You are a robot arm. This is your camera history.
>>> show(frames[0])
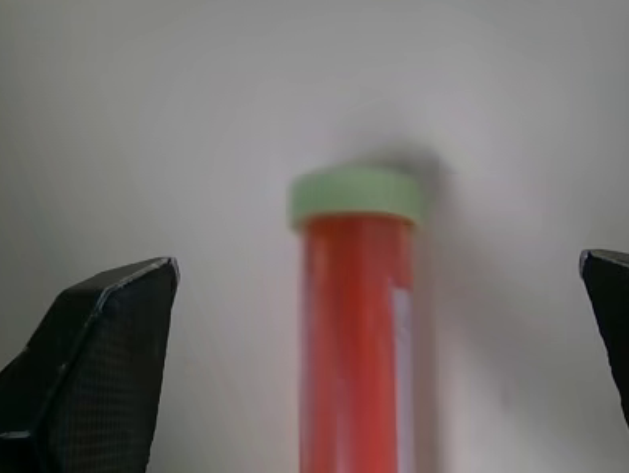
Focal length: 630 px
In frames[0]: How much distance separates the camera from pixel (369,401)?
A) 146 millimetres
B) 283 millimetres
A
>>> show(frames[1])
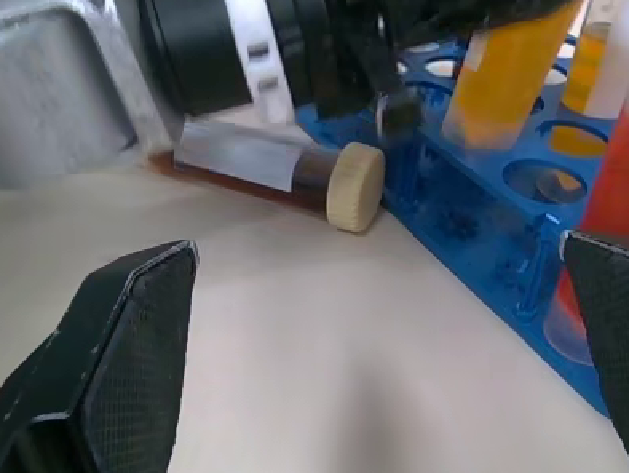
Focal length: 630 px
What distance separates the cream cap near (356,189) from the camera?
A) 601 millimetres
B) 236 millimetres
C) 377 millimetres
B
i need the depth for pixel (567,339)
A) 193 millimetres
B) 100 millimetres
A
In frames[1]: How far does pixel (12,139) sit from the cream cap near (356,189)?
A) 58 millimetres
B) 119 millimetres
B
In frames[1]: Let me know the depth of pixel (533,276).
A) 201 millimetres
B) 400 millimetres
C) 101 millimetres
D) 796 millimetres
A
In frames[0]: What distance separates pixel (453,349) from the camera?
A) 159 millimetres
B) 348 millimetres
A
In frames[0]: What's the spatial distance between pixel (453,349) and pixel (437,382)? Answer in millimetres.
9 millimetres.
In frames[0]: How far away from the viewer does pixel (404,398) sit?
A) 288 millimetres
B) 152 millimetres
B
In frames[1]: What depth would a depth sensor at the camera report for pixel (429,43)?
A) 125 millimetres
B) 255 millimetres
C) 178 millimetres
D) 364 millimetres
C
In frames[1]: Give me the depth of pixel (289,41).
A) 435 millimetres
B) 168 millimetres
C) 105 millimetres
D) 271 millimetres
B
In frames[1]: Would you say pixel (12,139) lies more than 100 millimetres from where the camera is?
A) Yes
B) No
A
